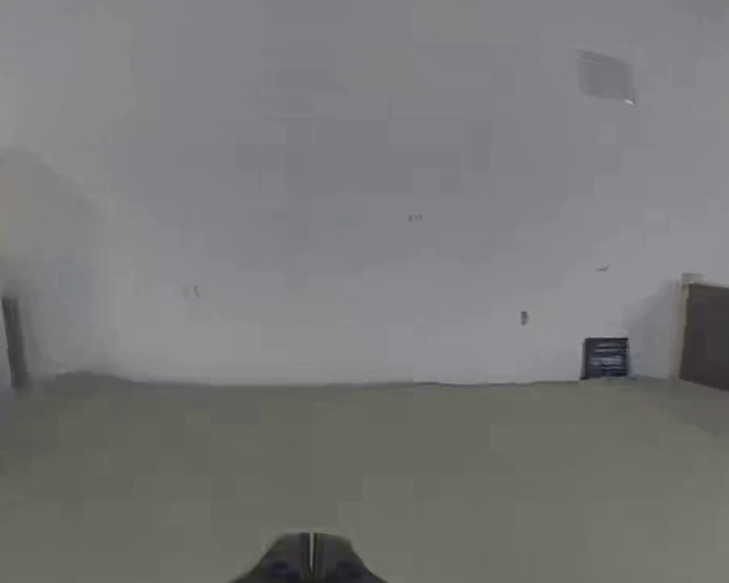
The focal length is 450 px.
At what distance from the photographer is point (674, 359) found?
50.69 inches

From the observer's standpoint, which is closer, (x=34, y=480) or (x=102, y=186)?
(x=34, y=480)

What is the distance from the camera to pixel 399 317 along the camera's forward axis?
4.153ft

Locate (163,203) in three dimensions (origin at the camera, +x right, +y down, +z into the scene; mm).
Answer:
(-571, -267, 1206)

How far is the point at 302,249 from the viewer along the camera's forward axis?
1240 millimetres

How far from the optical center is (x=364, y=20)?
1.21 metres

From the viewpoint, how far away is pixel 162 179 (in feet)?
3.94

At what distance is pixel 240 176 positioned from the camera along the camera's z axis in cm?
121.8

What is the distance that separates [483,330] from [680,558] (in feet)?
2.98

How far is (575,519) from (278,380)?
2.987ft

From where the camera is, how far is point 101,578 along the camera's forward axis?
348 mm

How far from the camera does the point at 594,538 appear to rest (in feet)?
1.54

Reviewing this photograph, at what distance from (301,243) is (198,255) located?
0.30 metres

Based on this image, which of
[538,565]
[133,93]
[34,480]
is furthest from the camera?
[133,93]

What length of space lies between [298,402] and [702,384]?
3.945 ft

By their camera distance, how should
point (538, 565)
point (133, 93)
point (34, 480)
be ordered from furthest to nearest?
point (133, 93), point (34, 480), point (538, 565)

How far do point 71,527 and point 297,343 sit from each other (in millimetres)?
855

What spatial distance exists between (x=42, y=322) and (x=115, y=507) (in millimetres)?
1015

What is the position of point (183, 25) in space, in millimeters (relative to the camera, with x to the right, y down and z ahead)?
(-523, -842, 1176)

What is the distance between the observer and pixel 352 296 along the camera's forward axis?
1.25 m

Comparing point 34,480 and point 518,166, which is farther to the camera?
point 518,166

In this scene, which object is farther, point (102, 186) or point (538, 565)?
point (102, 186)

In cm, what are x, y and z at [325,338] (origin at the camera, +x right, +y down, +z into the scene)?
(-10.7, 13.2, 125.3)
